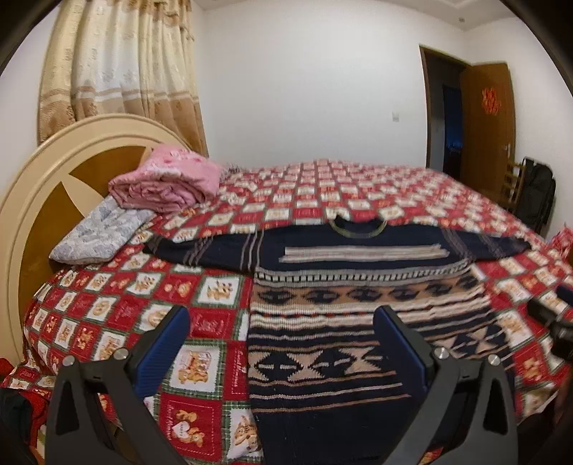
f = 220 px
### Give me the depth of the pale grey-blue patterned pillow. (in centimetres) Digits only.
61.2

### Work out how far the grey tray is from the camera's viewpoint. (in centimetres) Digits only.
Can't see any grey tray

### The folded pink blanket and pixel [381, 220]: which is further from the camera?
folded pink blanket

